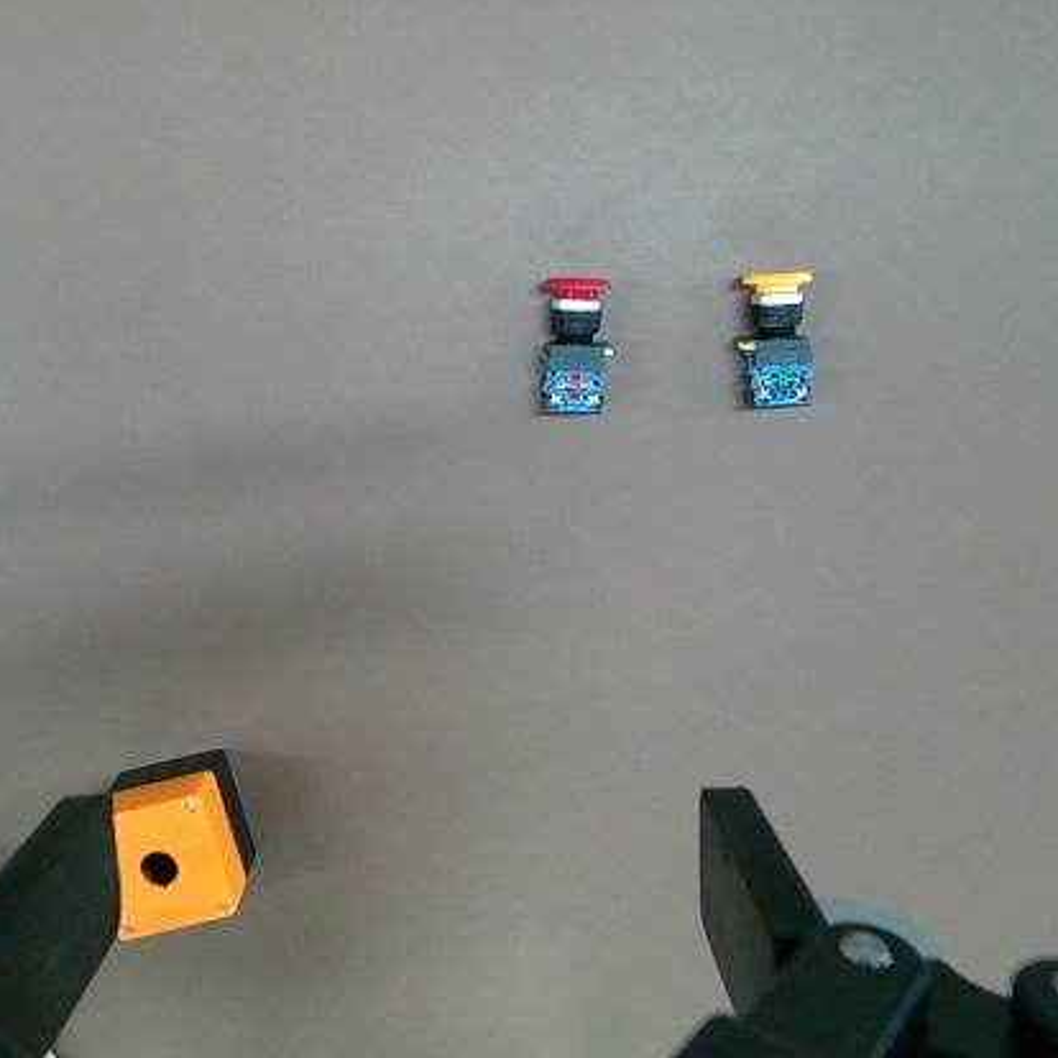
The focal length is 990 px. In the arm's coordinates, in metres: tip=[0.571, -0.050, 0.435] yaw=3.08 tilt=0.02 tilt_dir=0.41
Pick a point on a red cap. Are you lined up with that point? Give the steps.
Red cap: at (566, 284)
Spot straight below the gripper: (461, 457)
Offset right in the picture ≈ 0.062 m
Offset up in the picture ≈ 0.101 m
Picture right, in the arm's axes = (cos(yaw), sin(yaw)) = (cos(3.08), sin(3.08)) = (-0.998, 0.062)
Picture up, in the arm's axes = (-sin(yaw), cos(yaw)) = (-0.062, -0.998)
Move = offset right × picture right + offset up × picture up = 0.062 × (-0.998, 0.062) + 0.101 × (-0.062, -0.998) = (-0.068, -0.097) m
New position = tip + move = (0.571, -0.050) + (-0.068, -0.097) = (0.503, -0.147) m
Distance to move = √((-0.068)² + (-0.097)²) = 0.118 m
Lined up (within 0.02 m)? 0.118 ≥ 0.02, so no
